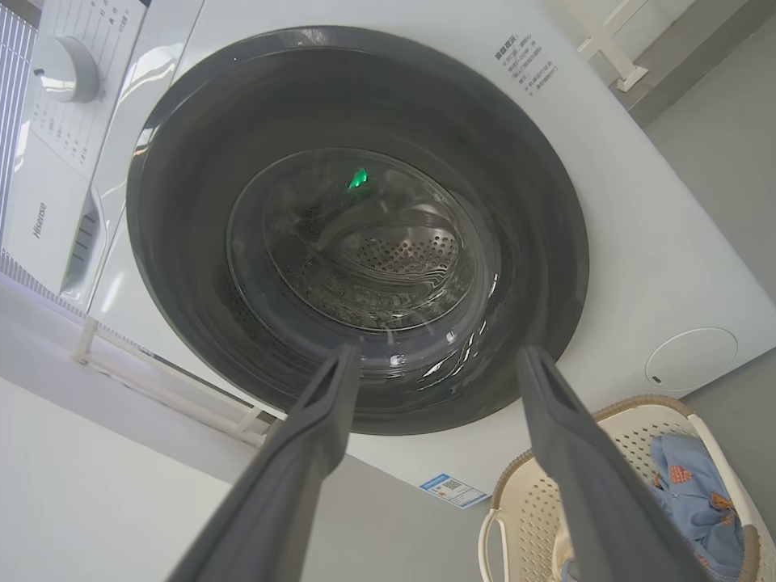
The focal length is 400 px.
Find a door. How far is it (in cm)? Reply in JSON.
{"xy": [179, 242], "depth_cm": 40.0}
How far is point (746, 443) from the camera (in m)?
0.437
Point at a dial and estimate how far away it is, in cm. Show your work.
Location: (65, 69)
Edges: (32, 65), (99, 73)
Span in the image = √((99 − 32)² + (73 − 65)²) = 67 px
True span ≈ 5.7 cm
Depth = focal length × true span ÷ span in the image = 400 × 5.7 ÷ 67 = 34.0 cm
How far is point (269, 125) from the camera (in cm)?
32.9
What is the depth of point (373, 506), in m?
0.951
